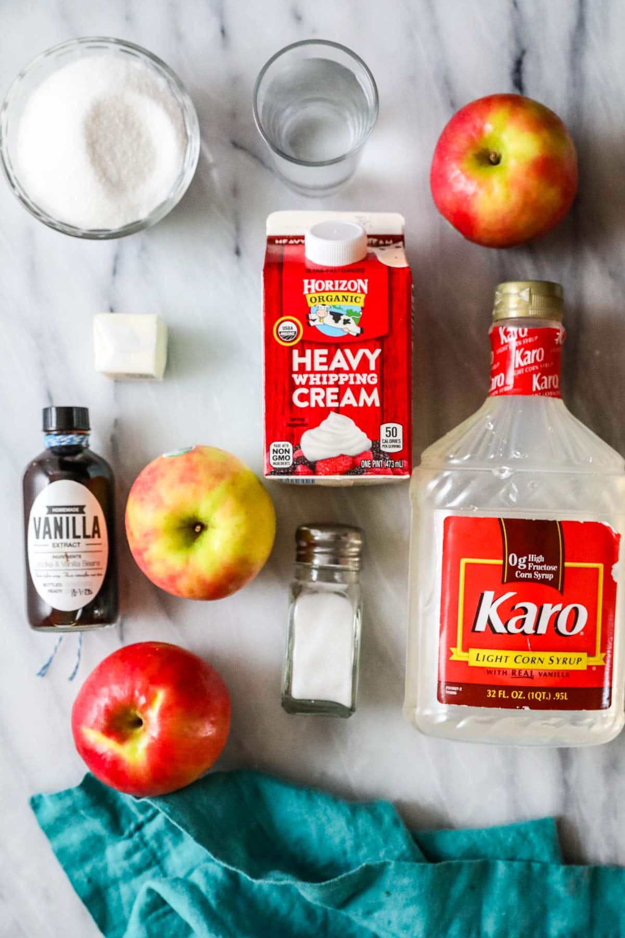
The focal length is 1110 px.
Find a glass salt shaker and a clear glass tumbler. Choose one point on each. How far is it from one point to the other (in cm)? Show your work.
Glass salt shaker: pixel (323, 622), depth ≈ 52.3 cm
Clear glass tumbler: pixel (316, 112), depth ≈ 54.5 cm
Difference across the image ≈ 24.7 cm
Depth difference = 54.5 − 52.3 = 2.2 cm
Total distance = √(difference across the image² + depth difference²) = √(24.7² + 2.2²) = 24.8 cm
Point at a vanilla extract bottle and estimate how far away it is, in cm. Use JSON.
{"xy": [69, 529], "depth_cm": 52.3}
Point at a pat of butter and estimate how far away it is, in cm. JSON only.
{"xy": [130, 345], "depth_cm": 53.2}
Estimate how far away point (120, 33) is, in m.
0.555
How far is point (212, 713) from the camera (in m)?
0.519
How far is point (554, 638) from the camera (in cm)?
50.7
